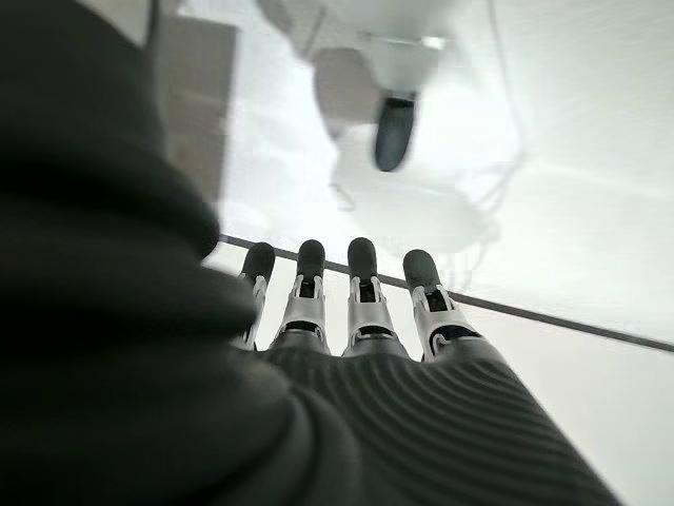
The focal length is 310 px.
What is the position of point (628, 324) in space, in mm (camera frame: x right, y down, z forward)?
(522, 115, 511)

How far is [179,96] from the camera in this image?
570mm

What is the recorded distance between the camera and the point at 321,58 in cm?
51.1

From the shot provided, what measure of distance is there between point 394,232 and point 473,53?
290 millimetres

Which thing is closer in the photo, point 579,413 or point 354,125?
point 579,413

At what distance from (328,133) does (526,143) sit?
1.008 ft

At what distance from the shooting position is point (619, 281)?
1.647ft

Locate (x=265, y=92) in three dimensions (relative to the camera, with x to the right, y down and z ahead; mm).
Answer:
(-77, -277, 540)

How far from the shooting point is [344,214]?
1.849ft

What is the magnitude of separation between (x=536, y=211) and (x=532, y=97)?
171mm

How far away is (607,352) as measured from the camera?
41.2 centimetres

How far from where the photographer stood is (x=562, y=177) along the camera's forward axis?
0.484m

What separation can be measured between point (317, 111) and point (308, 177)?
109 millimetres

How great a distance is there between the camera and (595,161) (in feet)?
1.544

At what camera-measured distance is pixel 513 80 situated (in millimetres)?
468

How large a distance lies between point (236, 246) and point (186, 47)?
13.95 inches

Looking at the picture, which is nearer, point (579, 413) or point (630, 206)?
point (579, 413)

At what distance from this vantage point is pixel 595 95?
45.2 cm

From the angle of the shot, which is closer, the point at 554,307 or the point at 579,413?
the point at 579,413

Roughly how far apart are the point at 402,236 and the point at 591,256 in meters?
0.293

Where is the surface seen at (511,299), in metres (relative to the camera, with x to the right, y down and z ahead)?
(0.342, 0.078, 0.540)
